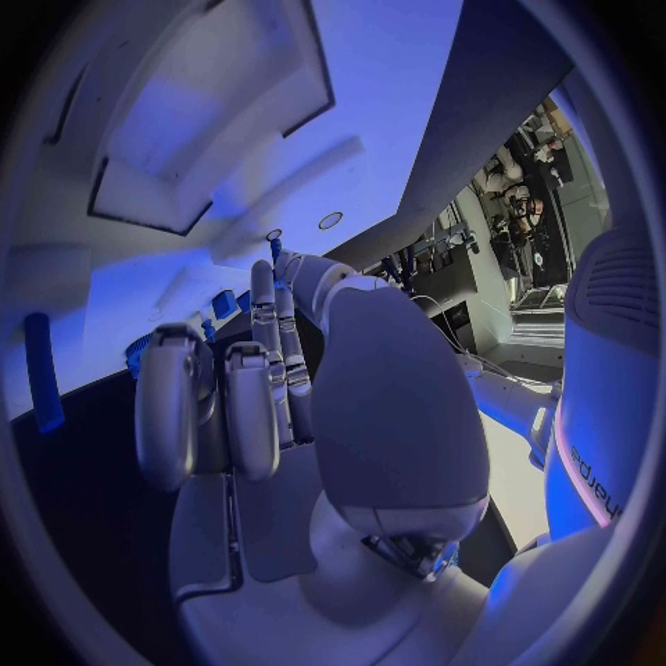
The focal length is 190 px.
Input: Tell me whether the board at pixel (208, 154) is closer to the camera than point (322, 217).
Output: Yes.
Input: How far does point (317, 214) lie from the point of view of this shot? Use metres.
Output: 0.128 m.
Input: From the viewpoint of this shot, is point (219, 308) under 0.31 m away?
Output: Yes.
